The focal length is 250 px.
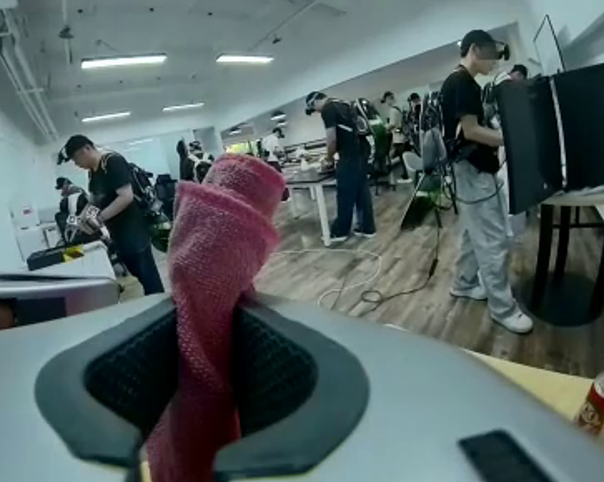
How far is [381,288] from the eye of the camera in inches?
80.82

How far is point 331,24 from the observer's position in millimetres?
3703

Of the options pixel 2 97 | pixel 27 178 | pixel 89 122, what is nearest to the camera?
pixel 2 97

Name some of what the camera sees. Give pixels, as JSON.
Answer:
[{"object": "cloth", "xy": [213, 313]}]

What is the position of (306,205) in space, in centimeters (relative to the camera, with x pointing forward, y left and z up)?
(461.1, -10.1, 62.6)

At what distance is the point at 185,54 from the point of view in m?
3.583

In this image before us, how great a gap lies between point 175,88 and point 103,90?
5.369 ft

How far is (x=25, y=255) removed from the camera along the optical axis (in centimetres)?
186.1

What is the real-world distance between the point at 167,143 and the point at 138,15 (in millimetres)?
2775

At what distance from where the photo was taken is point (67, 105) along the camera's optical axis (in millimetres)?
3074

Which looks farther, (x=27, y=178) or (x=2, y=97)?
(x=27, y=178)

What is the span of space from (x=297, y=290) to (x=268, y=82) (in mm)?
4815

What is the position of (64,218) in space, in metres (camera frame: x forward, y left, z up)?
(1.948, 2.515, 0.068)

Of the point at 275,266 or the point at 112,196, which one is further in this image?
the point at 275,266

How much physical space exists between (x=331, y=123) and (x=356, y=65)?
2.548 meters

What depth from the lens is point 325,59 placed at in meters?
4.161

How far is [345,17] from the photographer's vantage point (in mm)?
3520

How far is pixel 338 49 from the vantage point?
391.9 centimetres
